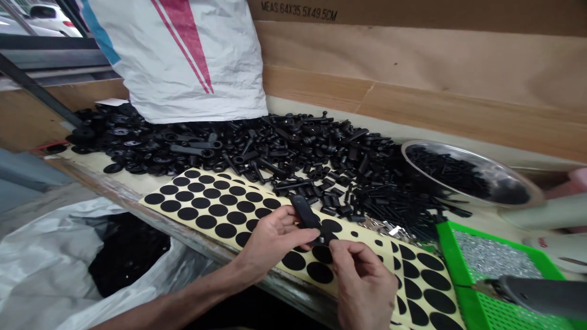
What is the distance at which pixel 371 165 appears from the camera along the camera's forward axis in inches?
17.49

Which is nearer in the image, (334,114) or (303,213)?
(303,213)

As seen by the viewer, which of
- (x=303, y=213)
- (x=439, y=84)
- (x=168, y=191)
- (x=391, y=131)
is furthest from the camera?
(x=391, y=131)

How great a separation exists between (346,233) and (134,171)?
49.8 centimetres

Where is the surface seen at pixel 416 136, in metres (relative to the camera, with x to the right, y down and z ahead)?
(0.391, -0.123, 0.529)

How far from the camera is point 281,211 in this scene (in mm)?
219

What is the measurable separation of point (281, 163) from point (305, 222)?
23.5 centimetres

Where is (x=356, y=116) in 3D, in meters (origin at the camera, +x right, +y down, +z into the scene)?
(0.209, -0.220, 0.538)

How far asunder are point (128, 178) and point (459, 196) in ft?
2.57

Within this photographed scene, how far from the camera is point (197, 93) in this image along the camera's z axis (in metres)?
0.33

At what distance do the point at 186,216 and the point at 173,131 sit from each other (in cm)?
30.9

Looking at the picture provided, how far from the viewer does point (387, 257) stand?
26.7 cm

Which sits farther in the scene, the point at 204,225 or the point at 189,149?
the point at 189,149

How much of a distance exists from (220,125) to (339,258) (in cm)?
51.5

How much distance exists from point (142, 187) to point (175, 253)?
0.21 metres

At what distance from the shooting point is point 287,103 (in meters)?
0.58

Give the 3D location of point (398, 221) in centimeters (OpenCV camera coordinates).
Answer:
(21.2, 15.4, 33.1)

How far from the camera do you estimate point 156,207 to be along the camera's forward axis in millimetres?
253

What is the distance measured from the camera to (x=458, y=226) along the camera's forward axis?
0.33 meters

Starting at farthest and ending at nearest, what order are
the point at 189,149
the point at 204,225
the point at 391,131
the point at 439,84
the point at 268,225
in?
1. the point at 391,131
2. the point at 439,84
3. the point at 189,149
4. the point at 204,225
5. the point at 268,225

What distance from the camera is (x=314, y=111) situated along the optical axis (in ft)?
1.85

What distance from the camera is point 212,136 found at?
0.39 metres

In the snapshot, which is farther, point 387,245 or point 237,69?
point 237,69
